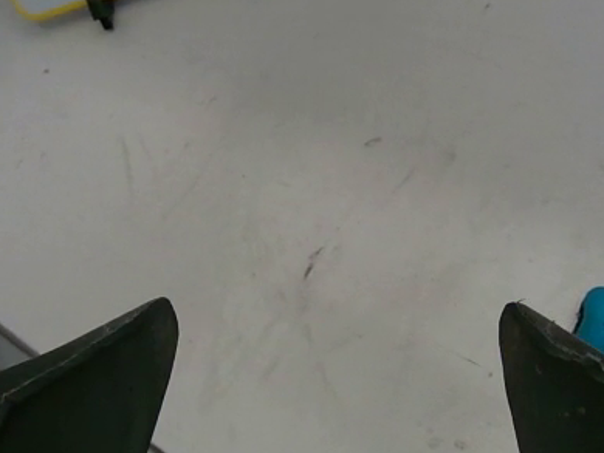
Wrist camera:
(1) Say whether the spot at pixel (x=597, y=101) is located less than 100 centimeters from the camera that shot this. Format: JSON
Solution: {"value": true}
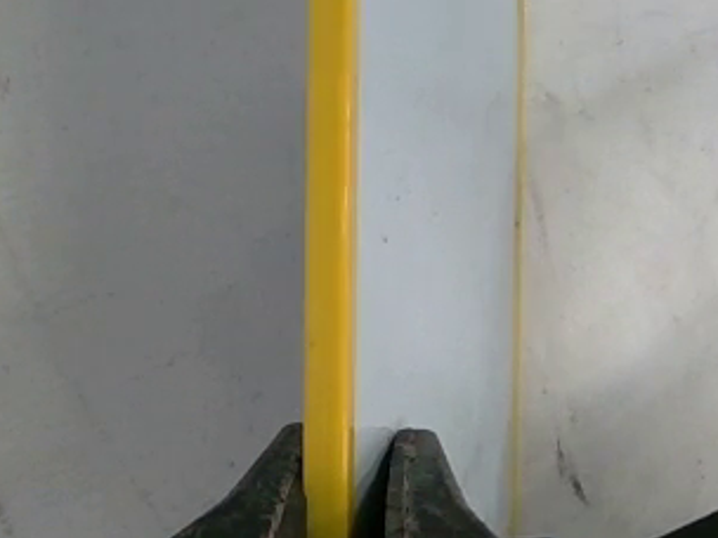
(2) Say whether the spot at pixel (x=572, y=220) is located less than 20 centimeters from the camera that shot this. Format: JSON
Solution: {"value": false}
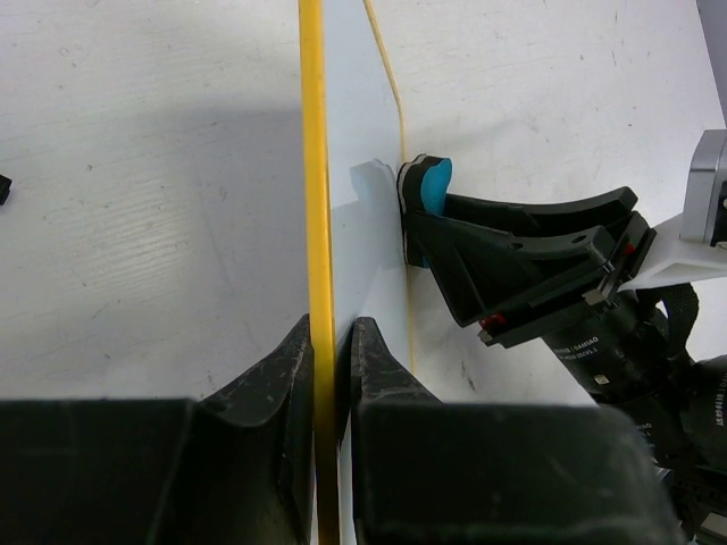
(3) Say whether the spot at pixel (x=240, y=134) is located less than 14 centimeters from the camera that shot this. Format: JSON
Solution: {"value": false}
